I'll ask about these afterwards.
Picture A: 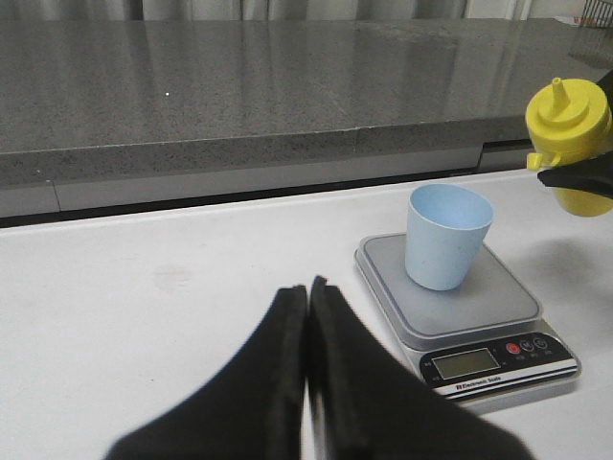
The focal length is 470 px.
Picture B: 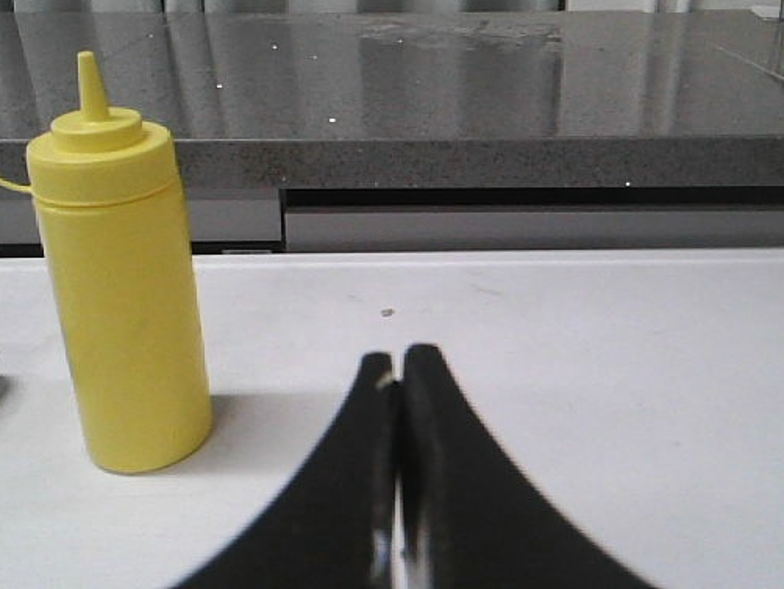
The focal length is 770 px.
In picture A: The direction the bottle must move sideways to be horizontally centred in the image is left.
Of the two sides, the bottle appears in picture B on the left.
